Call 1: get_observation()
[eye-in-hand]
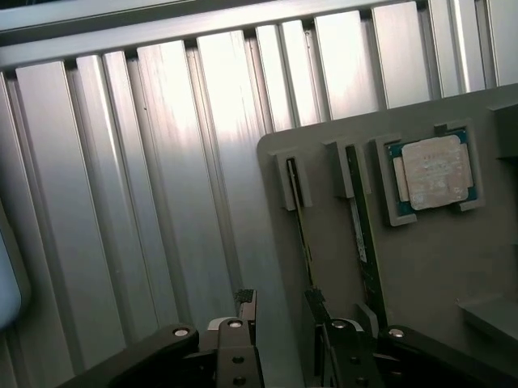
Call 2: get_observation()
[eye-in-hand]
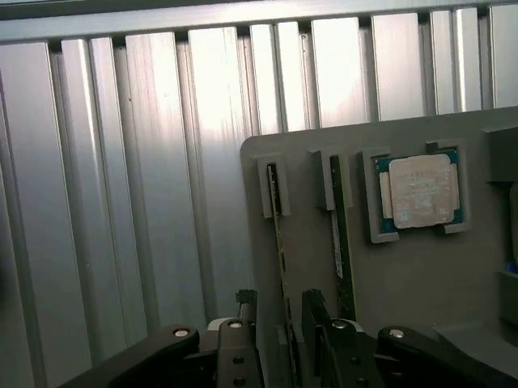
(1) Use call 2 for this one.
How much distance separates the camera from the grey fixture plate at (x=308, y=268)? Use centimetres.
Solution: 20.7
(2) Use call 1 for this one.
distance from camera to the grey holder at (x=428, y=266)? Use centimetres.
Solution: 21.7
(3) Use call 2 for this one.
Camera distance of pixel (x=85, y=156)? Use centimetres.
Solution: 20.5
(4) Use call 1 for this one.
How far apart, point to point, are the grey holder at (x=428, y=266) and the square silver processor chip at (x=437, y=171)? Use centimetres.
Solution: 6.6
